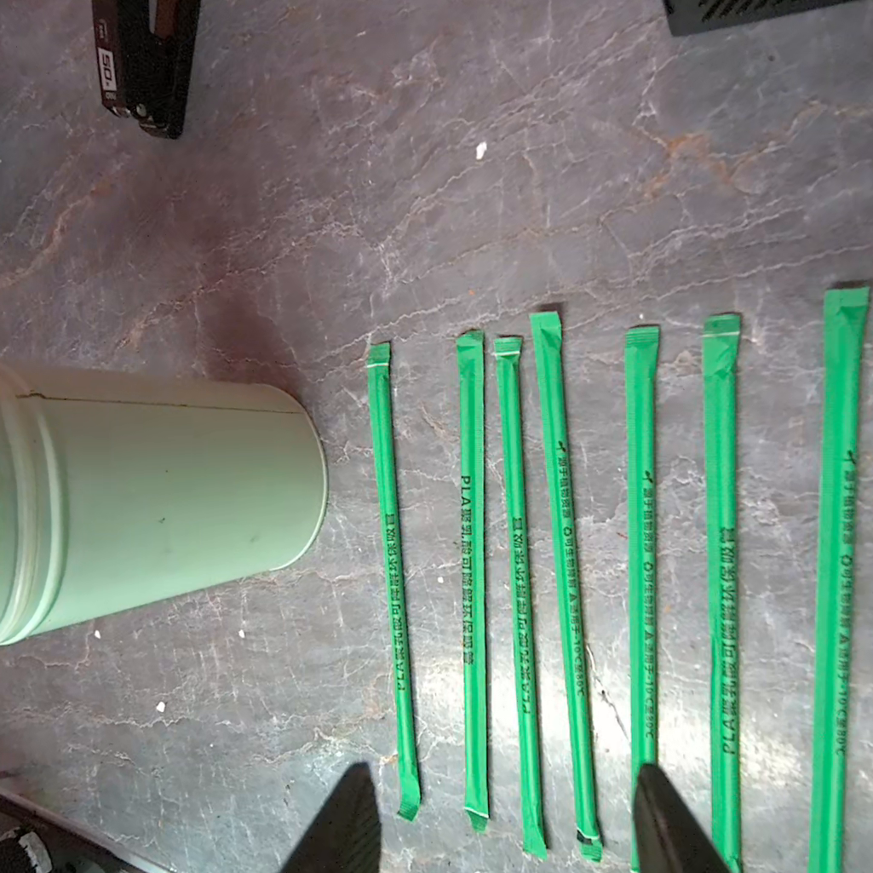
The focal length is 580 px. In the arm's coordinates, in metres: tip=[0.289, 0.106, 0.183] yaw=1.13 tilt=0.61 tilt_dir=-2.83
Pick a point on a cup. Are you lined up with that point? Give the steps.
Cup: pixel (163, 498)
Going straight down, the gripper lands at: (682, 589)
Offset right in the picture: about -0.198 m
Offset up in the picture: about 0.036 m
Picture right, in the arm's axes = (cos(yaw), sin(yaw)) = (cos(1.13), sin(1.13)) = (0.427, 0.904)
Picture up, in the arm's axes = (-sin(yaw), cos(yaw)) = (-0.904, 0.427)
Move = offset right * picture right + offset up * picture up = -0.198 * (0.427, 0.904) + 0.036 * (-0.904, 0.427) = (-0.117, -0.164) m
Target = tip + move = (0.289, 0.106) + (-0.117, -0.164) = (0.172, -0.058) m
Distance to move = sqrt((-0.117)^2 + (-0.164)^2) = 0.201 m
Lined up (within 0.02 m)? 0.201 >= 0.02, so no
